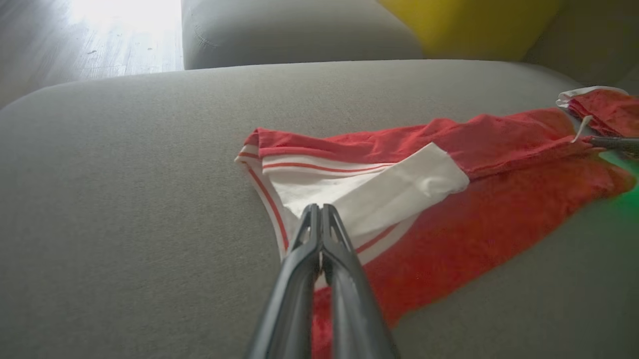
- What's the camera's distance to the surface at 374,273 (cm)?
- 16.6 centimeters.
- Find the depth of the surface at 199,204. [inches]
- 7.5 inches.
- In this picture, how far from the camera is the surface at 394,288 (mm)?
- 166 millimeters.
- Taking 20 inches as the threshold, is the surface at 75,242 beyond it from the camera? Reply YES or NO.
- NO.
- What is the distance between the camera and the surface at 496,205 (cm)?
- 21.2 centimeters.
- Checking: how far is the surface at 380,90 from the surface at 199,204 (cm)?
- 26.6 centimeters.
